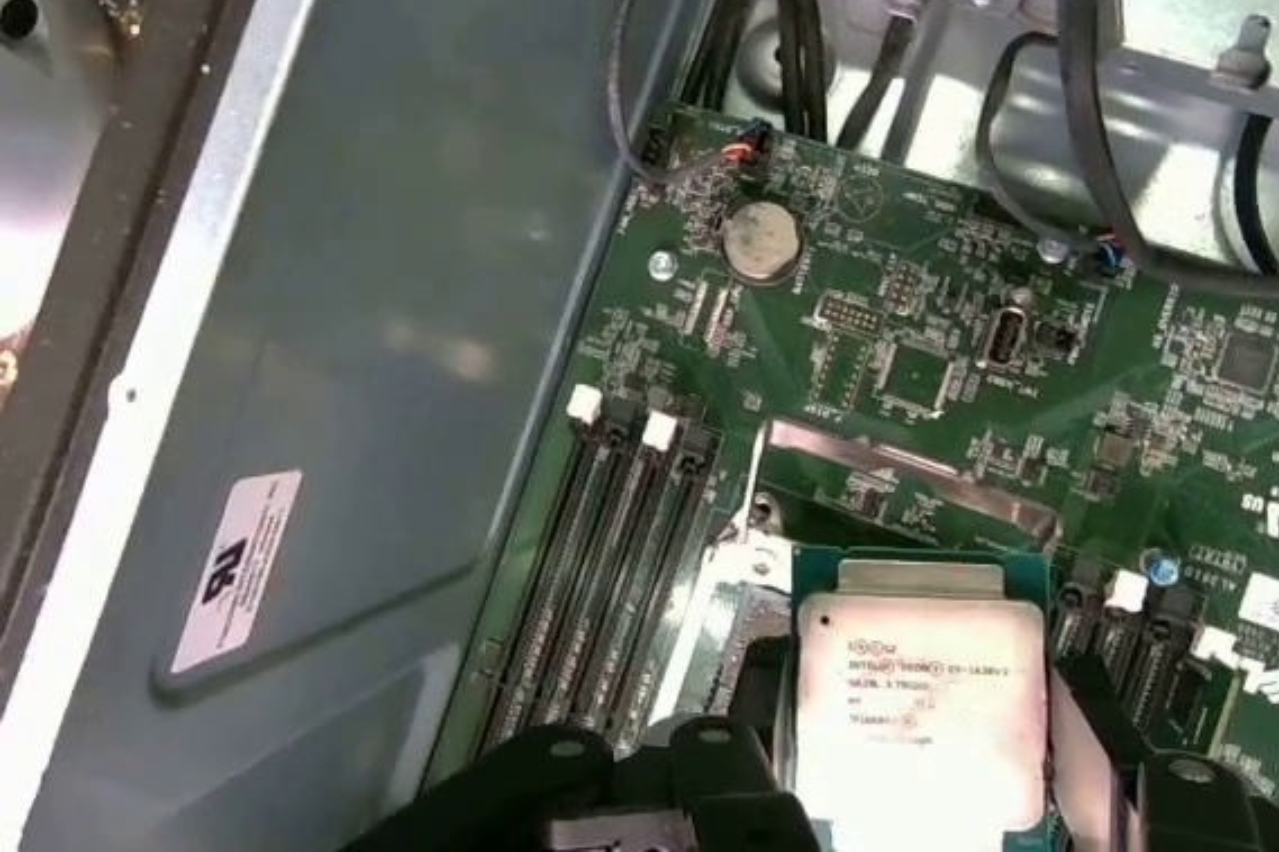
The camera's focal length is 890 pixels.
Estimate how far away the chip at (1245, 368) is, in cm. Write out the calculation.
True span ≈ 1.4 cm
Edges: (1239, 388), (1256, 335)
Span in the image = √((1256 − 1239)² + (388 − 335)²) = 56 px
Distance from the camera = focal length × true span / span in the image = 890 × 1.4 / 56 = 22.2 cm
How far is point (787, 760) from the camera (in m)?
0.144
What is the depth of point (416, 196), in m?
0.145
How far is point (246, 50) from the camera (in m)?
0.095
